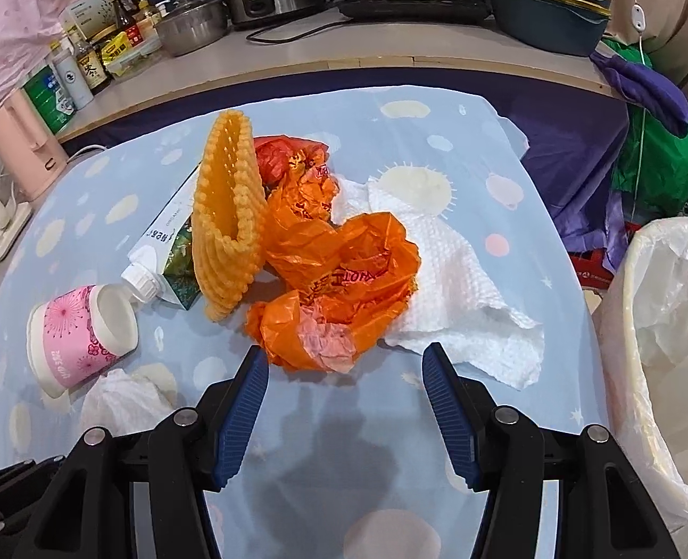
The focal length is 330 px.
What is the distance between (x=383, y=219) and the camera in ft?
0.569

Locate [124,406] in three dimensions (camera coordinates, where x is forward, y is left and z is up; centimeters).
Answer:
(13.9, 11.8, -6.9)

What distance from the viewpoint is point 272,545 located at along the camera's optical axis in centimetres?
12.9

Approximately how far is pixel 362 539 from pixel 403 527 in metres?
0.022

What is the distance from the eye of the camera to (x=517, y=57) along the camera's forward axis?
0.341 metres

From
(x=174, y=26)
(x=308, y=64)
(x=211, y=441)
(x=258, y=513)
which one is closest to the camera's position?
(x=211, y=441)

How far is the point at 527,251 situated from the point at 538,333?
0.073 m

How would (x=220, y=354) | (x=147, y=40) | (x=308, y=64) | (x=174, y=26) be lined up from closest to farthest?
(x=220, y=354) < (x=308, y=64) < (x=174, y=26) < (x=147, y=40)

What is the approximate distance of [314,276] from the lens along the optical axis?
0.171 m

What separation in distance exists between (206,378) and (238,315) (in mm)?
48

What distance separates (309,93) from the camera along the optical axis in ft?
1.335

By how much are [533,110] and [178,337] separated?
611 millimetres

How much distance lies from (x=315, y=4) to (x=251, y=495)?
88.3 centimetres

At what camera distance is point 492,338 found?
0.557ft

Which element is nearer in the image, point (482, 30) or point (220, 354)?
point (220, 354)

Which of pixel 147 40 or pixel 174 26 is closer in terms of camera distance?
pixel 174 26

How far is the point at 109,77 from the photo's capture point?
64.7cm

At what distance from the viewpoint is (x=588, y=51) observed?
1.126ft

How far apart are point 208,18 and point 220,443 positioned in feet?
2.778

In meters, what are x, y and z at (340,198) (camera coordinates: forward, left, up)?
(0.229, 0.003, 0.057)

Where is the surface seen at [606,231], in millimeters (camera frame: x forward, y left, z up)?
(570, -600, 106)

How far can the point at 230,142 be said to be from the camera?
121mm

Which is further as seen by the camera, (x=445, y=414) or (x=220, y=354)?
(x=220, y=354)
